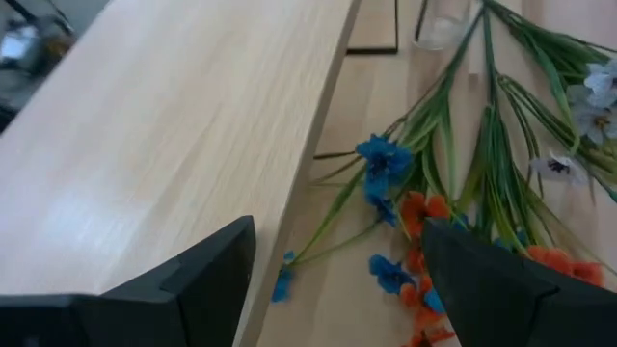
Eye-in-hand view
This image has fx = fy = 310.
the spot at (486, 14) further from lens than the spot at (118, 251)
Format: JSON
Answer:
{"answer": true}
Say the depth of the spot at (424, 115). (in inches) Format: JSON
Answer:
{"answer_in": 10.0}
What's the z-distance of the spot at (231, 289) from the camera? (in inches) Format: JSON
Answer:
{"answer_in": 3.2}
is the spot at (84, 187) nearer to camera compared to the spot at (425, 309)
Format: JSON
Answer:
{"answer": true}
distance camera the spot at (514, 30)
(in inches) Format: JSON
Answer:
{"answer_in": 11.1}
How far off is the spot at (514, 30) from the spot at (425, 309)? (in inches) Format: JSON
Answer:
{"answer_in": 10.2}
